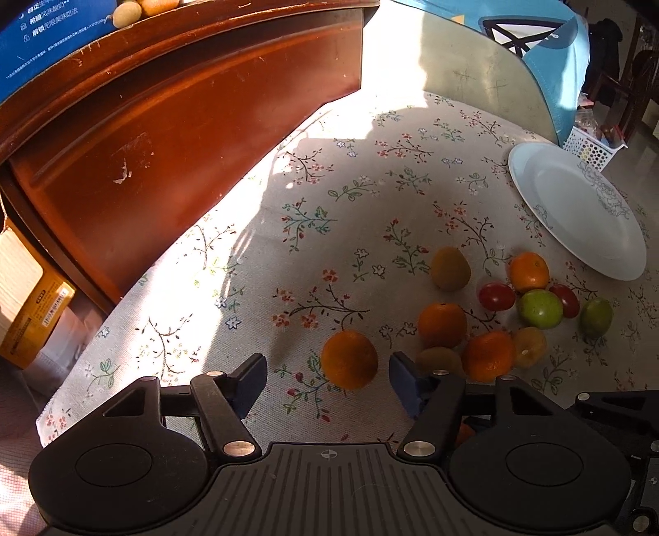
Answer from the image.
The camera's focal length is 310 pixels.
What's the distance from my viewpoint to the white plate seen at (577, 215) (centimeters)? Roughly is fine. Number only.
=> 24
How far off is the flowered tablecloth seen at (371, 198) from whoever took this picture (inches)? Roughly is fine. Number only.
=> 10
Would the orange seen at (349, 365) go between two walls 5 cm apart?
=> yep
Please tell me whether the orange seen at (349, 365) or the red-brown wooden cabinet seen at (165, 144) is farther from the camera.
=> red-brown wooden cabinet
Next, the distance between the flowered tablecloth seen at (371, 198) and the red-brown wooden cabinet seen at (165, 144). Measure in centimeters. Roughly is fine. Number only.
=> 17
